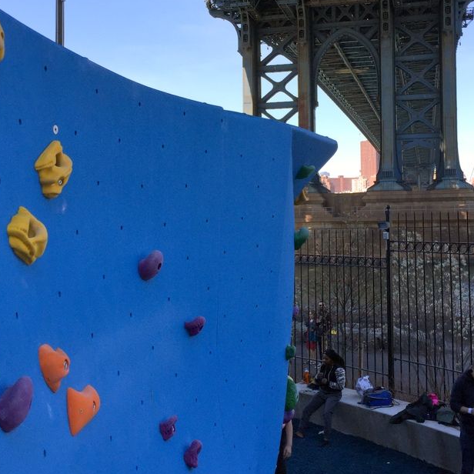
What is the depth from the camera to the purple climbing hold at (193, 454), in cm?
361.5
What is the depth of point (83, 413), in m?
2.67
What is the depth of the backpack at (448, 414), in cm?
750.8
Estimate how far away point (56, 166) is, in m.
2.54
